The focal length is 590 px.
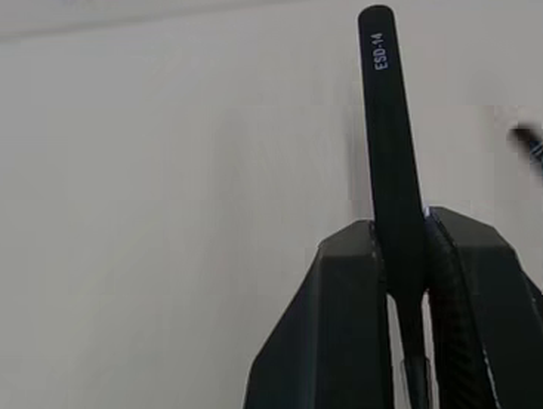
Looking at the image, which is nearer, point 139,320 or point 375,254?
point 375,254

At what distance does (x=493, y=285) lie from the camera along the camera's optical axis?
0.069 metres

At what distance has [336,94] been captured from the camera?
0.583 ft

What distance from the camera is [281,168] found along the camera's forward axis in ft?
0.535

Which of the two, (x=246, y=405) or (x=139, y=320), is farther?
(x=139, y=320)

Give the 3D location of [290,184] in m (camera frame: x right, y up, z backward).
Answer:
(0.005, 0.005, -0.158)

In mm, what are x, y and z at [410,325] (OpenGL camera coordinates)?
(21, -19, -89)

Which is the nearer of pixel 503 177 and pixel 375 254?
pixel 375 254

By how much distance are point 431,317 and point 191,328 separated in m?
0.066

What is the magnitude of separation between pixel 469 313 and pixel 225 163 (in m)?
0.111

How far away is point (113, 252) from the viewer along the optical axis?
15.7cm

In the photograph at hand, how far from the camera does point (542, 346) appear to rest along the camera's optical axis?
6.2 cm

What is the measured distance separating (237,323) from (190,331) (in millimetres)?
11

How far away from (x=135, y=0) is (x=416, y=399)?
20.8 cm

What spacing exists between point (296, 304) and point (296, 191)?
0.277 ft

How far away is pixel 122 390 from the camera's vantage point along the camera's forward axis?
0.130m

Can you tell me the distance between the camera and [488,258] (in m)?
0.073

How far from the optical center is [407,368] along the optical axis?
0.285ft

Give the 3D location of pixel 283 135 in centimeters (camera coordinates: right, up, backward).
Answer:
(0.4, 2.0, -17.1)

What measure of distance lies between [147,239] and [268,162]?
38 mm

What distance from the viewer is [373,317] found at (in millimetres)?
67
